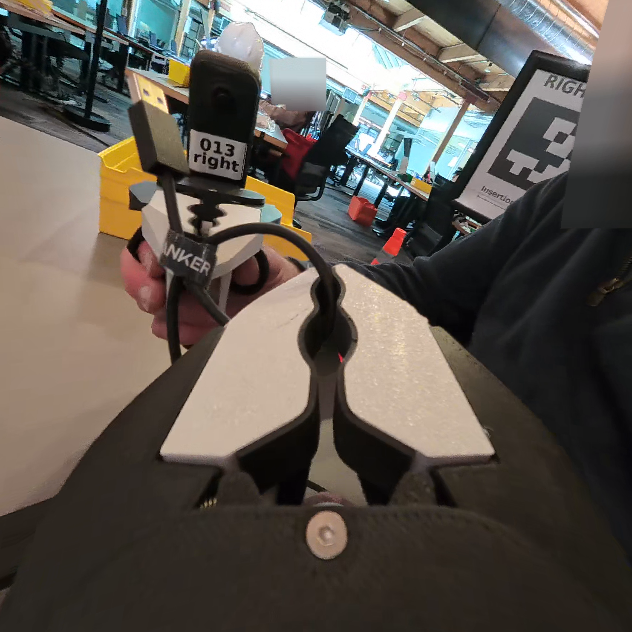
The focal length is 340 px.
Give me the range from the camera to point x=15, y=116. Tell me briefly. Point x=15, y=116 appears at a camera distance of 261.5 cm.
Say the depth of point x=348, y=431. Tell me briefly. From the lens, point x=348, y=431 is about 7.2 cm away.
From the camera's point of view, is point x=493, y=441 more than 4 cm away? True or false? True
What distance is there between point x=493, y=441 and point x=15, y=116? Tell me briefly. From point x=493, y=441 to point x=15, y=116 it is 377.1 cm.
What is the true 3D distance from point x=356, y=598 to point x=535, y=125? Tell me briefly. Going straight from point x=356, y=598 to point x=535, y=125 covers 82.3 cm.
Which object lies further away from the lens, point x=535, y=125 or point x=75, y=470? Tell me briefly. Between point x=535, y=125 and point x=75, y=470, the object deeper in the scene is point x=535, y=125.
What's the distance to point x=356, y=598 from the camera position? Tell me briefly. Seen from the camera, point x=356, y=598 lies at a depth of 4.5 cm.
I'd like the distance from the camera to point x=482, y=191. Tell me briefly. Point x=482, y=191 has a depth from the camera of 70.3 cm.
